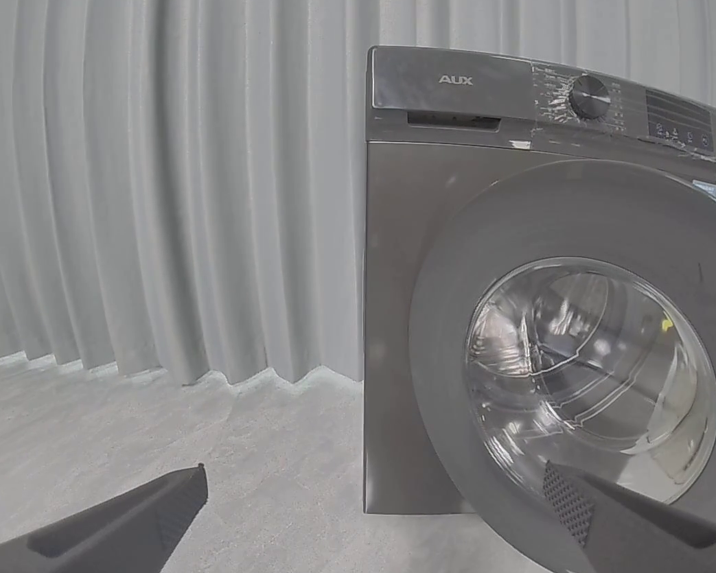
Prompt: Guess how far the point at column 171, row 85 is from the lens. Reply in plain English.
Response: Estimated at 34 inches.

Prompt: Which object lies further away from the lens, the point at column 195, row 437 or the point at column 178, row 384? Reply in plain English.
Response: The point at column 178, row 384 is more distant.

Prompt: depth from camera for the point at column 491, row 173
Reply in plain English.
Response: It's about 17 inches away.

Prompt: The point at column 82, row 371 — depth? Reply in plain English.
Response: Its depth is about 45 inches.

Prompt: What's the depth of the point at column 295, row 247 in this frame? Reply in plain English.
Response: It's 40 inches away.

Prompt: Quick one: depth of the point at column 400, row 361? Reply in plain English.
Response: About 21 inches from the camera.

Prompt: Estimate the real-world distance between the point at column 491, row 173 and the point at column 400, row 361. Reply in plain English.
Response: 12 inches

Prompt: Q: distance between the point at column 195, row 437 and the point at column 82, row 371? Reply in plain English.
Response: It's about 26 inches.

